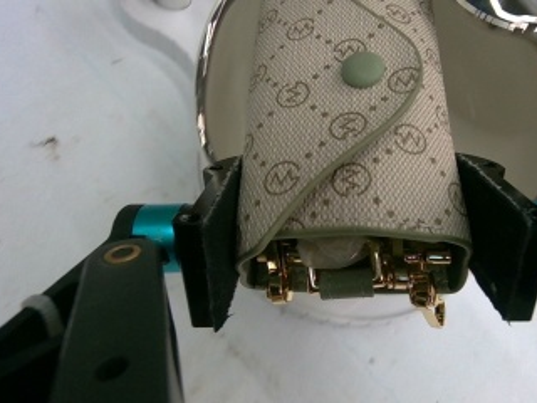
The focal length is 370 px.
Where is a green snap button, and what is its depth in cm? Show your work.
Location: (363, 66)
Opposite edges: (341, 70), (383, 70)
Apparent size = 383 - 341 = 42 px
Real size ≈ 1.0 cm
Depth = focal length * real size / apparent size = 370 * 1.0 / 42 = 8.8 cm
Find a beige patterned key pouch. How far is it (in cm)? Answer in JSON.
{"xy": [351, 178], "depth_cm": 8.2}
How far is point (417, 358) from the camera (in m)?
0.181
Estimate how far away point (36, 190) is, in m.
0.166
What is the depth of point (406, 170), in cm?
8.3
